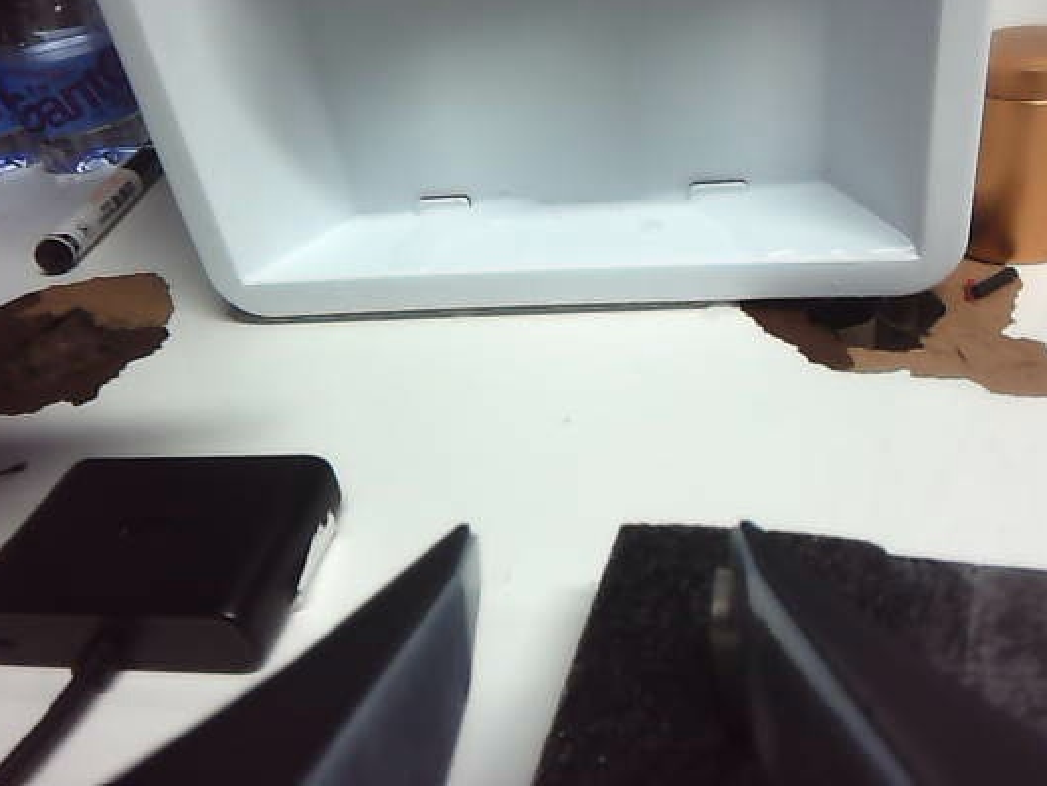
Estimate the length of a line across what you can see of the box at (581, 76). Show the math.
Physical span ≈ 24.1 cm
Opposite edges: (131, 76), (982, 76)
Span in the image = 982 - 131 = 851 px
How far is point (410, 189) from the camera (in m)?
0.32
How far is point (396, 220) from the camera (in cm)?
32.4
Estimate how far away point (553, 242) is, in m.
0.30
